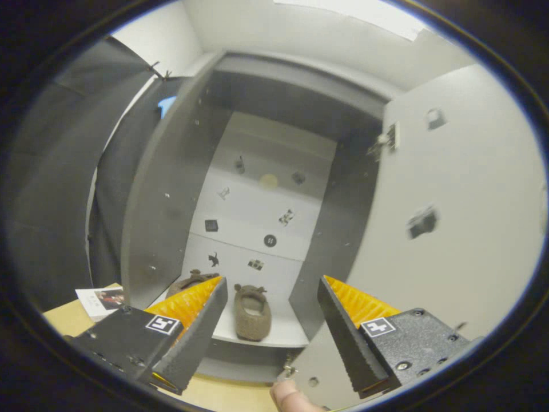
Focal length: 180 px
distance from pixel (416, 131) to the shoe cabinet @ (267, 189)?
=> About 15.3 in.
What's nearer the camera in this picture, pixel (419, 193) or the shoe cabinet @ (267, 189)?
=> Pixel (419, 193).
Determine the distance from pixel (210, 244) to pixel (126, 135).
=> About 30.4 in.
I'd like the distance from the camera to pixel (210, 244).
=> About 18.3 in.
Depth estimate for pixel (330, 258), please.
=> About 14.0 in.
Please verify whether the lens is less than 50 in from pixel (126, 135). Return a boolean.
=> True
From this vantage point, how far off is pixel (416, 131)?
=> About 7.6 in.
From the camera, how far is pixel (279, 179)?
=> About 19.6 in.
